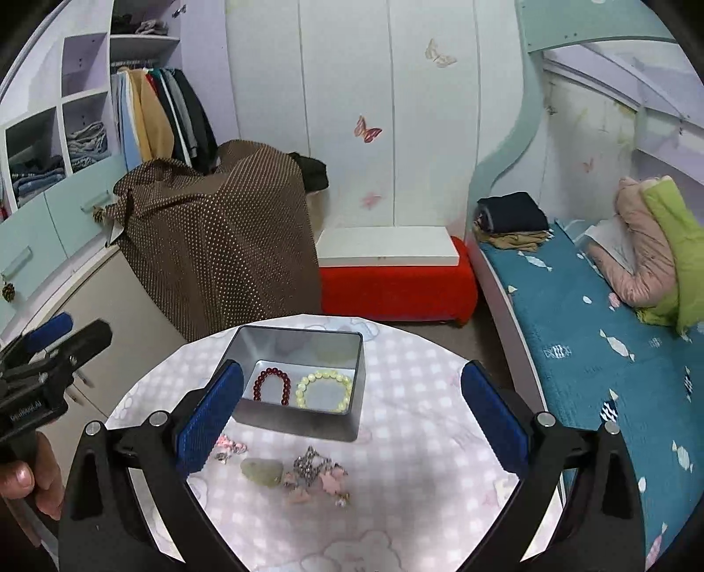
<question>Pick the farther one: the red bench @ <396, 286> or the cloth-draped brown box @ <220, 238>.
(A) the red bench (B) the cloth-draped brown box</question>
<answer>A</answer>
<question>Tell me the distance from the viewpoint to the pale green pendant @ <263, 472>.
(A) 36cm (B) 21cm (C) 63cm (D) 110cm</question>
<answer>B</answer>
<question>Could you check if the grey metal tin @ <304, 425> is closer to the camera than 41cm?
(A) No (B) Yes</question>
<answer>B</answer>
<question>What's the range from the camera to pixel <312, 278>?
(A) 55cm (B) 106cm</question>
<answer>B</answer>
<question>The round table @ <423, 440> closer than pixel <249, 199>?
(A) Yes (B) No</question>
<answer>A</answer>
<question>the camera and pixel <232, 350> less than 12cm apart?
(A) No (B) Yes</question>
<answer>A</answer>
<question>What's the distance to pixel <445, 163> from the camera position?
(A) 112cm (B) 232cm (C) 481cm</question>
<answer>A</answer>
